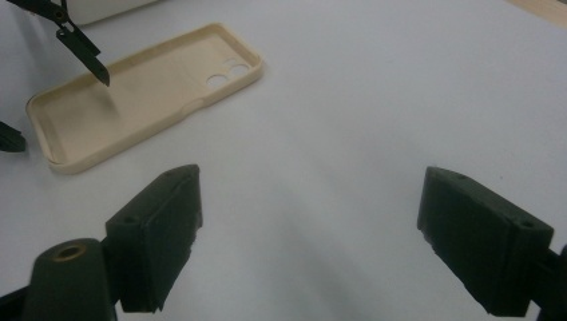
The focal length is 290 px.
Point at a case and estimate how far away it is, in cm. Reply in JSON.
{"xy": [141, 91], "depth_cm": 23.2}
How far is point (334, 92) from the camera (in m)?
0.23
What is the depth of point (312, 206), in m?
0.18
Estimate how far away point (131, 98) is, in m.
0.23
